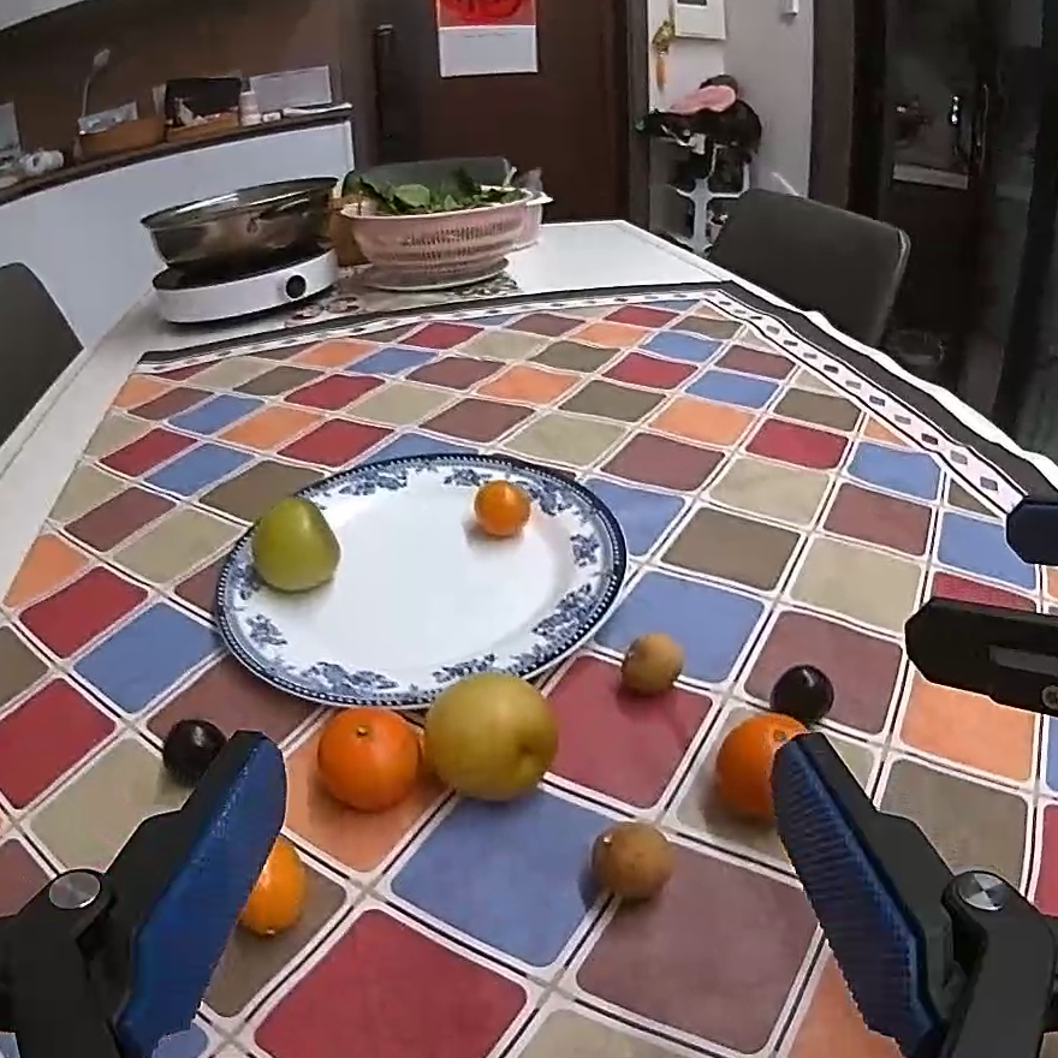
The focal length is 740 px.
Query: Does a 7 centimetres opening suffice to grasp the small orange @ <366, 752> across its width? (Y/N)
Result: Y
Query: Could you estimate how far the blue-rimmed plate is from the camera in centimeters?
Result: 37.5 centimetres or so.
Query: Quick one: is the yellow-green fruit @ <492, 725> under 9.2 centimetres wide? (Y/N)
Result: Y
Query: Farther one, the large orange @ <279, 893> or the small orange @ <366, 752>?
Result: The small orange, I'd say.
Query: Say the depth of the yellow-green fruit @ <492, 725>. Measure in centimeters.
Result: Approximately 25.4 centimetres.
